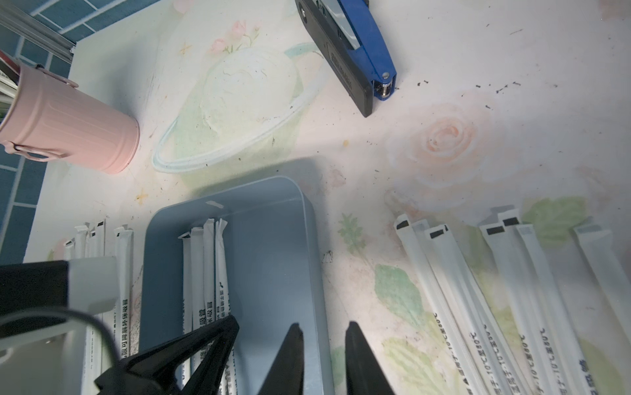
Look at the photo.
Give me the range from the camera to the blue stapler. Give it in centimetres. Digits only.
21.9
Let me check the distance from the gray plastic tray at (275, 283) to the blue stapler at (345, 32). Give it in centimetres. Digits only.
24.2
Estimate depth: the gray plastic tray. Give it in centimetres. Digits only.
22.1
